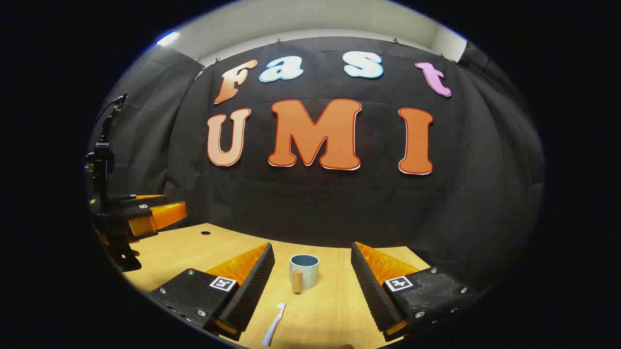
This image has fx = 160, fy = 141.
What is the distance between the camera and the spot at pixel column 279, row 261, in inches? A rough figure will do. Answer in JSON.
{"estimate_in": 19}
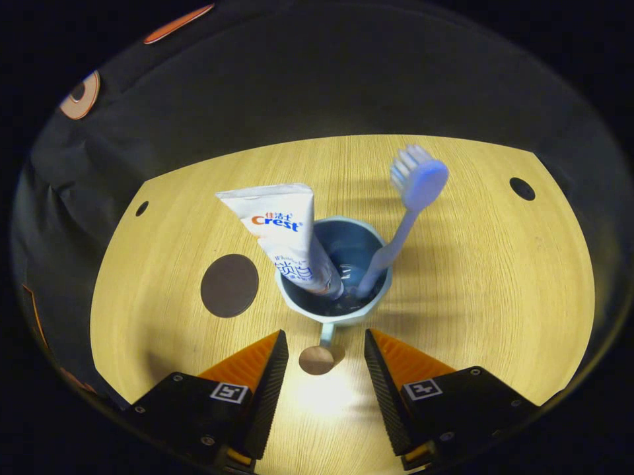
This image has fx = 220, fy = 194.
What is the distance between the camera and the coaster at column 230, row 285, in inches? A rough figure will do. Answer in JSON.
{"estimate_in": 11}
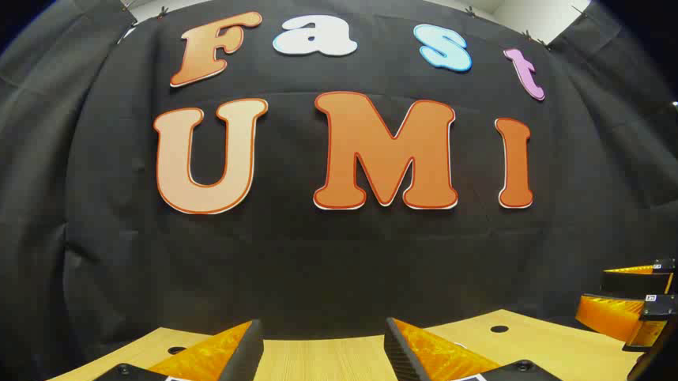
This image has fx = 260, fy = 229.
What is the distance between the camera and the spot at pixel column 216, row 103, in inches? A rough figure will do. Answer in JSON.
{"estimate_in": 22}
